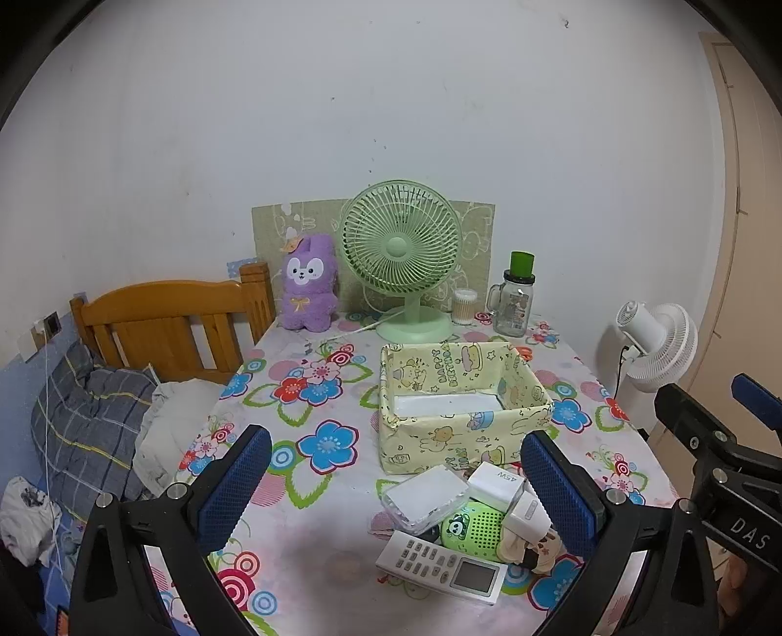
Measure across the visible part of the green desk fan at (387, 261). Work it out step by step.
Physical span ≈ 20.1 cm
Endpoints: (346, 261), (456, 261)
Apparent span = 456 - 346 = 110 px
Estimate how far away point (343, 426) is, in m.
0.420
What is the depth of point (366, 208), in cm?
47.3
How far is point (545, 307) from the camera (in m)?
0.786
